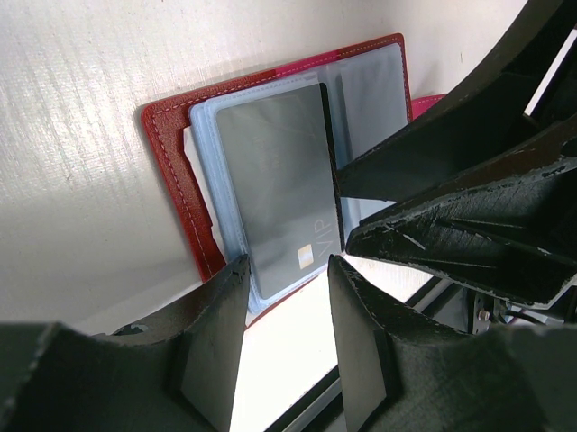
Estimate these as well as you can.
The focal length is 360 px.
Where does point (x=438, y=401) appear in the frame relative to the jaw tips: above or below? below
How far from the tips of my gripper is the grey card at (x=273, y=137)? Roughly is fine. 52 mm
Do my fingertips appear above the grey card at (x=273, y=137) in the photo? no
